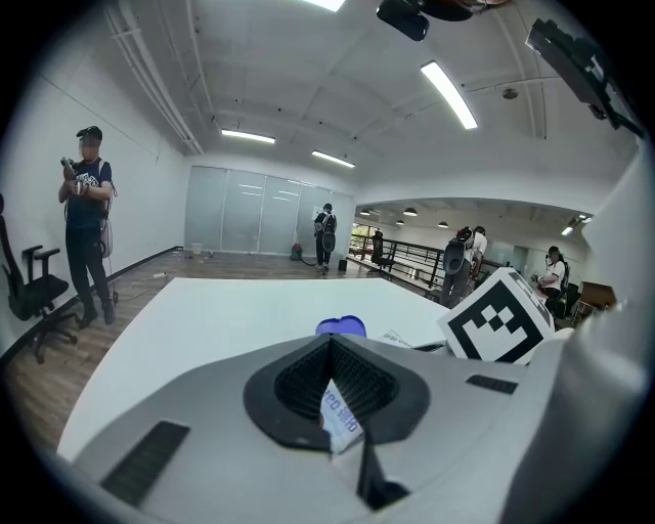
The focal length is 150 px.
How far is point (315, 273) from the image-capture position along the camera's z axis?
11.111ft

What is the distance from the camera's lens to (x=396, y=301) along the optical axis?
53.1cm

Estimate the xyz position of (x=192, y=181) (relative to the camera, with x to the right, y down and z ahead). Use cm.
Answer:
(-369.8, -218.3, 314.2)

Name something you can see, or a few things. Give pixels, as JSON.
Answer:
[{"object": "pack", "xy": [342, 413]}]

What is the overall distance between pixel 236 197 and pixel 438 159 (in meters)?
5.23

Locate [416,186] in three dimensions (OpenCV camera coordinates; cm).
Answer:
(219.3, -186.8, 334.8)

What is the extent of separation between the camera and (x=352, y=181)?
5192 millimetres

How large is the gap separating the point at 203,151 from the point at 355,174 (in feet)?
16.09

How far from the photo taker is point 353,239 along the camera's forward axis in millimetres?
5848

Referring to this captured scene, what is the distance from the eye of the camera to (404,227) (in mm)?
5424

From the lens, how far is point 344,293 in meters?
0.55

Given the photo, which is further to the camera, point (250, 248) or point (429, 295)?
point (250, 248)

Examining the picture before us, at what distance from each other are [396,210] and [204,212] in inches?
244.58

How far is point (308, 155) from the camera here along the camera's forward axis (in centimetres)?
433.8

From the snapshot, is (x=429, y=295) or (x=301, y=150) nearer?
(x=429, y=295)

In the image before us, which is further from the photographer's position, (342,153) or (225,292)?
(342,153)

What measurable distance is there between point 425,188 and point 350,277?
2.79 meters

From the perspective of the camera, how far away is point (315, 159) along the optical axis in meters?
4.46
